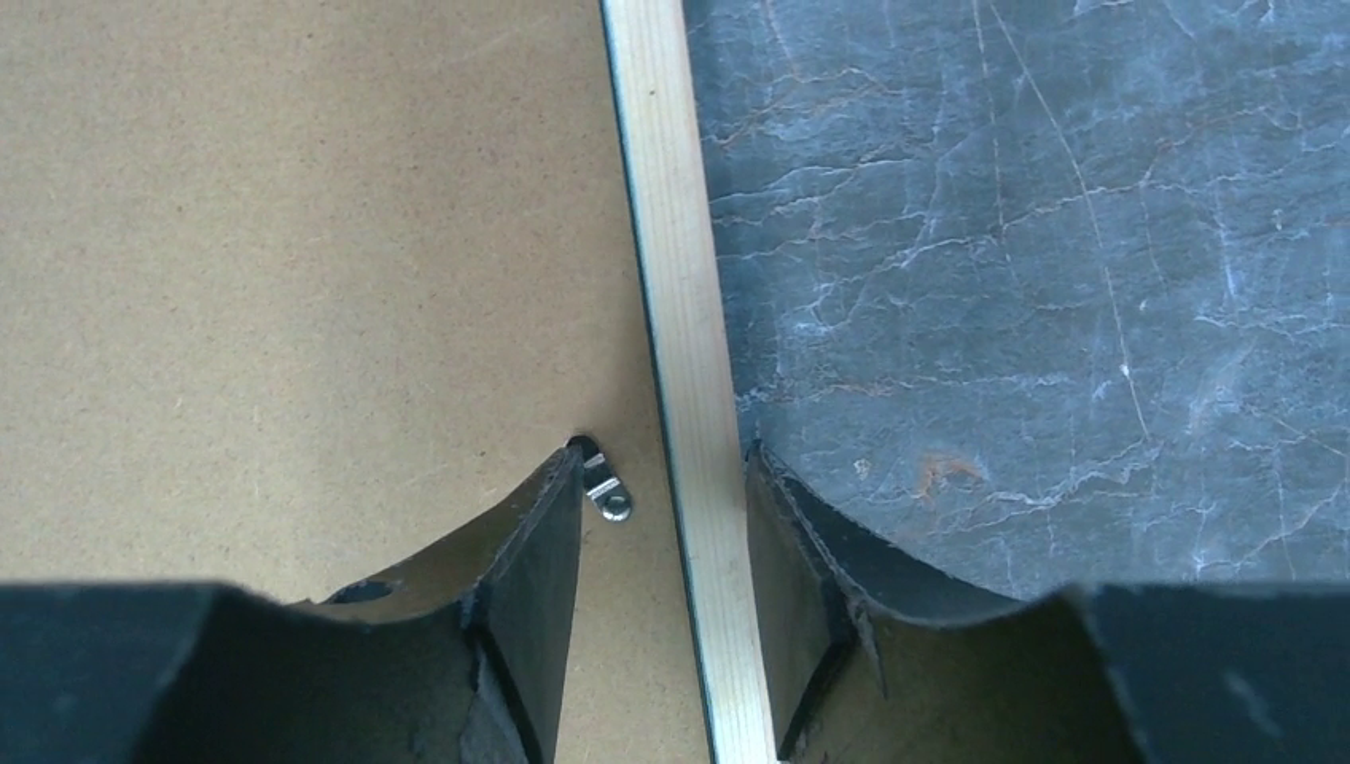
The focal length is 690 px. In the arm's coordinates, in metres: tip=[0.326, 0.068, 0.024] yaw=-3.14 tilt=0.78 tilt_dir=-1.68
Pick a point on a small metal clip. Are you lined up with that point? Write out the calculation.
Small metal clip: pixel (607, 492)
Going straight down, the gripper lands at: (663, 458)
Error right in the image ≈ -0.012 m
Error up in the image ≈ -0.011 m
Image right, in the arm's axes = (cos(yaw), sin(yaw)) = (cos(-3.14), sin(-3.14)) = (-1.000, -0.002)
Image up, in the arm's axes = (-sin(yaw), cos(yaw)) = (0.002, -1.000)
Move = error right · image right + error up · image up = -0.012 · (-1.000, -0.002) + (-0.011) · (0.002, -1.000) = (0.012, 0.011) m
Goal = tip + move = (0.326, 0.068) + (0.012, 0.011) = (0.338, 0.079) m
Distance to move = √(0.012² + 0.011²) = 0.016 m
Lined up (within 0.02 m)? 0.016 < 0.02, so yes
